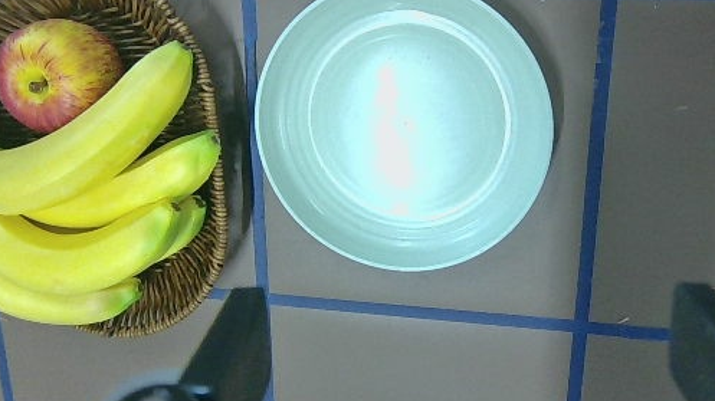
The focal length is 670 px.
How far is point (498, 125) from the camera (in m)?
0.44
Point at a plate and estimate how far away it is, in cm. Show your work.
Location: (403, 109)
Endpoints: (281, 36), (525, 210)
Size in the image = √((525 − 281)² + (210 − 36)²) = 300 px
Actual size ≈ 19.6 cm
Distance from the camera = focal length × actual size ÷ size in the image = 670 × 19.6 ÷ 300 = 43.8 cm
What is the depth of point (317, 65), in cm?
45.0
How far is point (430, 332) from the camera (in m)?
0.50
